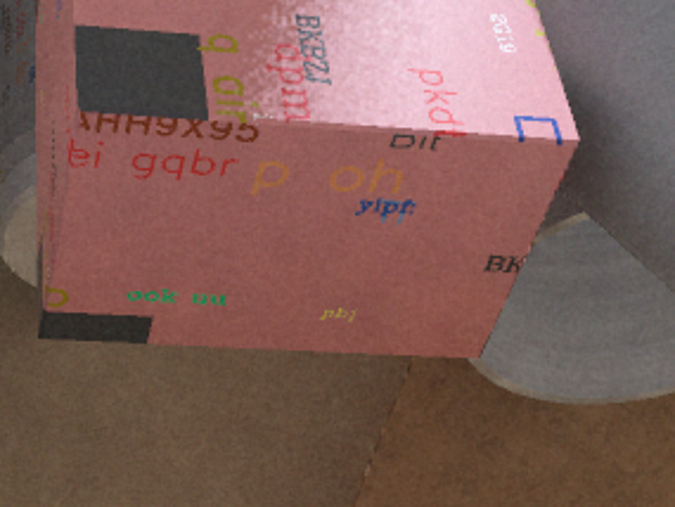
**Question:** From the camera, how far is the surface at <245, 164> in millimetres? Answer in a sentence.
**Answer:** The surface at <245, 164> sits about 305 mm away.

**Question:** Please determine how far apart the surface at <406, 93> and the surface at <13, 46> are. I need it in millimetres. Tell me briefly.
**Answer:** Roughly 210 mm in a straight line.

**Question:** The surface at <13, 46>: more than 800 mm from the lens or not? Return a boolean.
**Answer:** False

